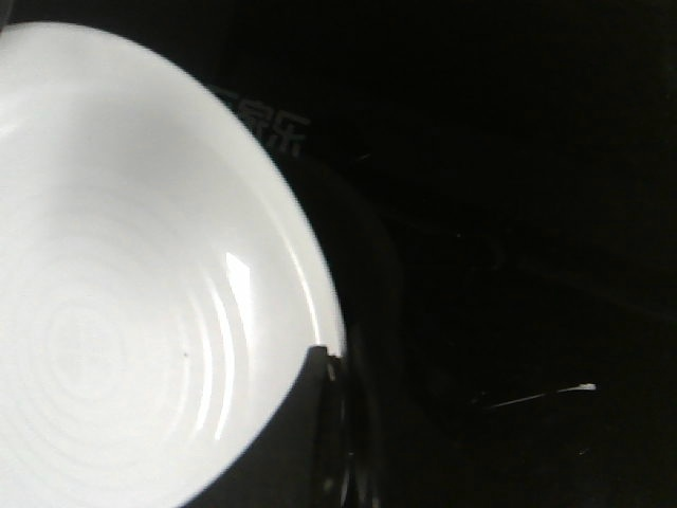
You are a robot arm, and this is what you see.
[INFO] camera range to the spot at pixel (176, 171): 15.0 centimeters.
[INFO] Euclidean the spot at pixel (63, 121)–the spot at pixel (157, 182): 3.1 centimeters.
[INFO] camera-to-spot at pixel (216, 262) distance: 15.1 centimeters.
[INFO] the spot at pixel (53, 69) camera depth: 14.5 centimeters.
[INFO] camera-to-spot at pixel (98, 74) distance: 14.4 centimeters.
[INFO] viewer distance to the spot at pixel (63, 121): 15.1 centimeters.
[INFO] camera range to the spot at pixel (444, 422): 16.4 centimeters.
